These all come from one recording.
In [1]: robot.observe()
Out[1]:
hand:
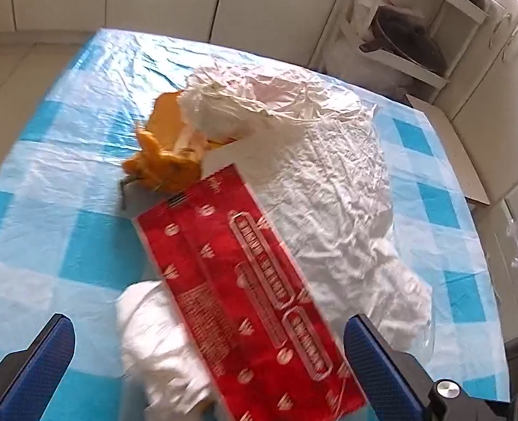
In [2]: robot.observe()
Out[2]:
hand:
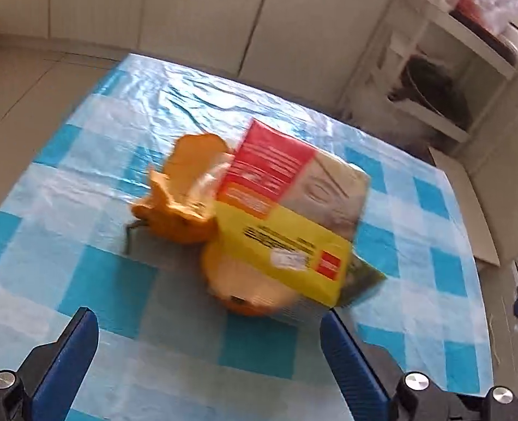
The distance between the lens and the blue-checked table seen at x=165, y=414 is 7 inches.
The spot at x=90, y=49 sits 40 inches from the camera.
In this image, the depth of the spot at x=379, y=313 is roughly 11 inches.
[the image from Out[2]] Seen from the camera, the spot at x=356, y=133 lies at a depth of 17 inches.
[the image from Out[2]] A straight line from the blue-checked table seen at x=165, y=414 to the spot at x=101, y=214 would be 6 inches long.
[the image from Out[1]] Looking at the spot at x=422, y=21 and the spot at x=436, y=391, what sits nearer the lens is the spot at x=436, y=391.
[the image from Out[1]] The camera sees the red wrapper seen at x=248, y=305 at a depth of 6 inches.
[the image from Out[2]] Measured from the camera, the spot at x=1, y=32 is 35 inches away.
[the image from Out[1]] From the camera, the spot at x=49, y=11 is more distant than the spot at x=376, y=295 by 26 inches.
